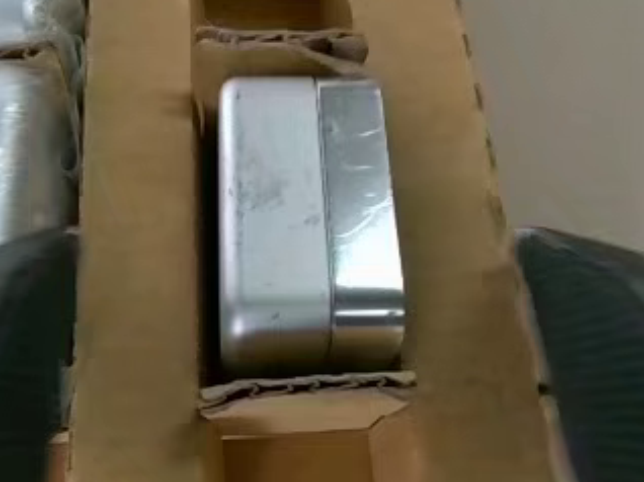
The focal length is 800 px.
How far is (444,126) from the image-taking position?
11.7cm

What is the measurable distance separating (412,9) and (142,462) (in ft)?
0.259

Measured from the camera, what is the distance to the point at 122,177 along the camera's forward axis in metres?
0.110

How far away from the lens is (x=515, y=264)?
0.109m

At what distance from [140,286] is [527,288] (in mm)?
50

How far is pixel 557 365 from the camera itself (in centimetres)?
10.0

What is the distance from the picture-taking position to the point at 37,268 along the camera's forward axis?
0.283ft

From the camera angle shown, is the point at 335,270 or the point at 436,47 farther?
the point at 436,47

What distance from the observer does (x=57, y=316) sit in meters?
0.091

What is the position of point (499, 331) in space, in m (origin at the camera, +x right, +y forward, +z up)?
(0.022, 0.105, -0.011)

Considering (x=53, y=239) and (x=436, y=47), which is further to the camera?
(x=436, y=47)

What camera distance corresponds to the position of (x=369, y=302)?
0.307ft

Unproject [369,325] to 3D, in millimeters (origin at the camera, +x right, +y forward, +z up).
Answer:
(5, 94, -10)

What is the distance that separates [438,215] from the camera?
0.111m

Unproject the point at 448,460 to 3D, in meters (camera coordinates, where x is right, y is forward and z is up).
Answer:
(0.015, 0.099, -0.026)

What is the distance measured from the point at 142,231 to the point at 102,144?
1.6 centimetres

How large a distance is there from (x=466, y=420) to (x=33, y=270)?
0.055 meters

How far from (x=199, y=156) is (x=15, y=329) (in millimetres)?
46

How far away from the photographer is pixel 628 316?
0.084 metres

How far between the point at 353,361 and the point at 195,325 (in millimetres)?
20
